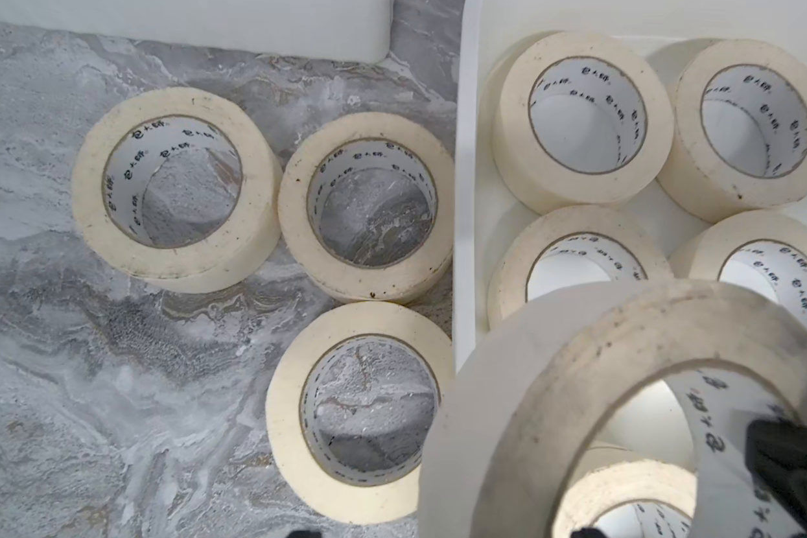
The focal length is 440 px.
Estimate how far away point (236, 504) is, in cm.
26.5
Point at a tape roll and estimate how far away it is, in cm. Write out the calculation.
Location: (164, 122)
Opposite edges: (72, 187), (276, 192)
Size in the image = √((276 - 72)² + (192 - 187)²) = 204 px
True size ≈ 11.7 cm
Depth = focal length × true size / size in the image = 440 × 11.7 / 204 = 25.2 cm
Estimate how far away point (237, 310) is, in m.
0.285
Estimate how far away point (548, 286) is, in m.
0.291
